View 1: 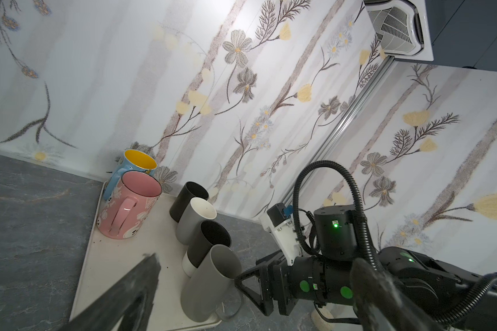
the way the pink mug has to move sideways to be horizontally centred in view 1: right.
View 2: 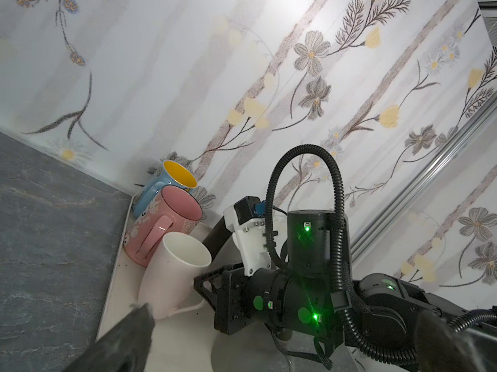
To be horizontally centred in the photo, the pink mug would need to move right.
